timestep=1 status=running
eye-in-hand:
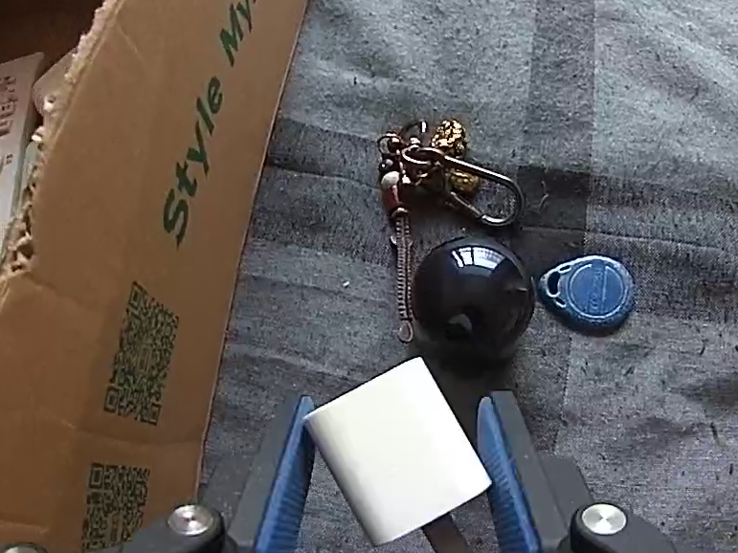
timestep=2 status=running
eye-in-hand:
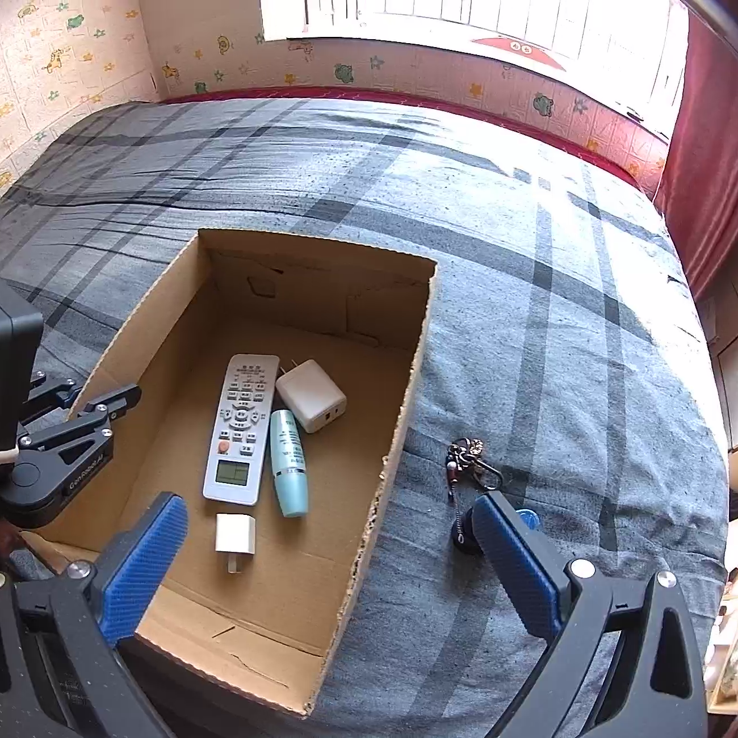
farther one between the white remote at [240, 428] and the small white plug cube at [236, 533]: white remote
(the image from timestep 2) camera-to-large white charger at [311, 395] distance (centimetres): 28.6
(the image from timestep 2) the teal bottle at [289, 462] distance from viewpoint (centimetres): 26.1
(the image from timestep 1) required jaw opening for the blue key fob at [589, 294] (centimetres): 3.2
